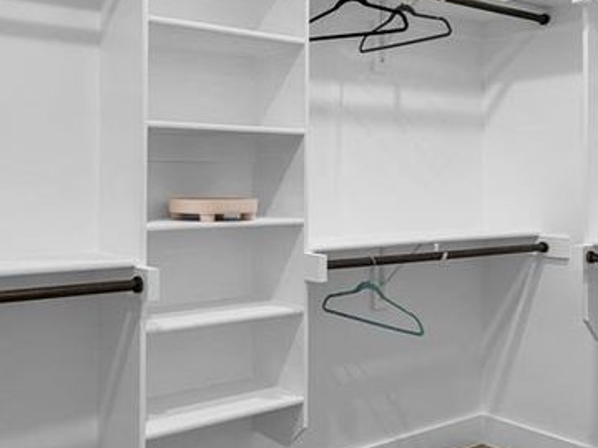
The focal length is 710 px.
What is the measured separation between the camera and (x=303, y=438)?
2.85 metres

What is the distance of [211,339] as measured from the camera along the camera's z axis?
253 centimetres

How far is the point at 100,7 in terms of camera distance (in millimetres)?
2171

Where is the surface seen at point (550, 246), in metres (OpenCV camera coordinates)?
(1.05, 0.09, 3.27)

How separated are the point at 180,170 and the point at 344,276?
894 mm

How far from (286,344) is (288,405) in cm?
21

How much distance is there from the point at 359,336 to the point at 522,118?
1.27 m

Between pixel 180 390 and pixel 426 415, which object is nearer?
pixel 180 390

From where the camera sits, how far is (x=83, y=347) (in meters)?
2.21

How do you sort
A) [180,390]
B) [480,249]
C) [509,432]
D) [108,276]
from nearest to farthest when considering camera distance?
[108,276], [180,390], [480,249], [509,432]

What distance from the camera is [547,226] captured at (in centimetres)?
333

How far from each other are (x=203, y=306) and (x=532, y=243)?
5.01 ft

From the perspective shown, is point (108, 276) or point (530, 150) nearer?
point (108, 276)

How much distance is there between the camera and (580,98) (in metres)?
3.21

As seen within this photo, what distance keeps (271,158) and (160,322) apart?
74cm

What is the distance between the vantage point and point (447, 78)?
340 centimetres

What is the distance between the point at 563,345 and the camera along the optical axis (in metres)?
3.36

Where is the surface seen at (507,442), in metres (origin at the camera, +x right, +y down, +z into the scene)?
(0.93, 1.00, 3.54)

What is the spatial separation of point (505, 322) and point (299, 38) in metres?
1.86

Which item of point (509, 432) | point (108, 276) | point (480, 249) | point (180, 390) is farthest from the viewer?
point (509, 432)

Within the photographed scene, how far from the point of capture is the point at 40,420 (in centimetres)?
213

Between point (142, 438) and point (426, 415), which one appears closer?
point (142, 438)

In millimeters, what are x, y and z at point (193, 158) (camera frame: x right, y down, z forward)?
(-374, -229, 2425)
